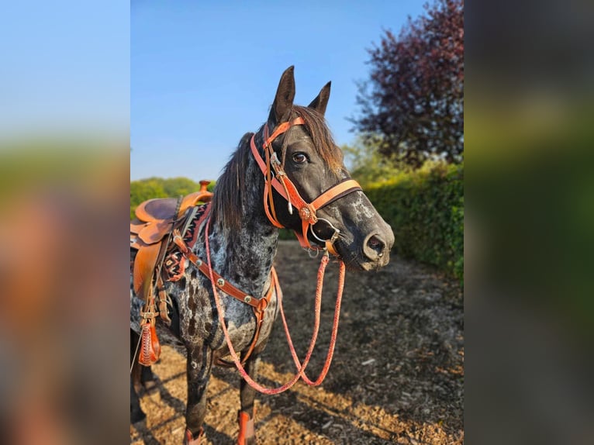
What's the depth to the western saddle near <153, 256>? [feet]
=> 4 feet
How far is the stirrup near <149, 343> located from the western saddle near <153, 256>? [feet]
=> 1 foot
